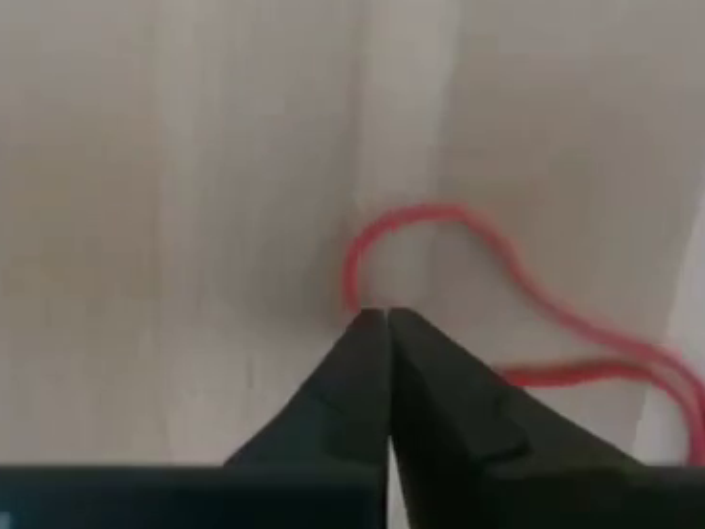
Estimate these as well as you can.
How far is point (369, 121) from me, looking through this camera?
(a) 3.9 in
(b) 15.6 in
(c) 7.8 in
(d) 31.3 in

(a)

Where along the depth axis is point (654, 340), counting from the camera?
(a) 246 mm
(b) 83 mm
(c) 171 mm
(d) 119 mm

(d)

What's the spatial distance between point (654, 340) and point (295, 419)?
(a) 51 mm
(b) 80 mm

(b)

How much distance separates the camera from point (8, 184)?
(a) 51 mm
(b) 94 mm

(b)

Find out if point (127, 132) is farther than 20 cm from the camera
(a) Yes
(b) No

(b)

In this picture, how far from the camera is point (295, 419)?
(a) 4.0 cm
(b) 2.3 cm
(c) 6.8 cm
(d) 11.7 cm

(c)

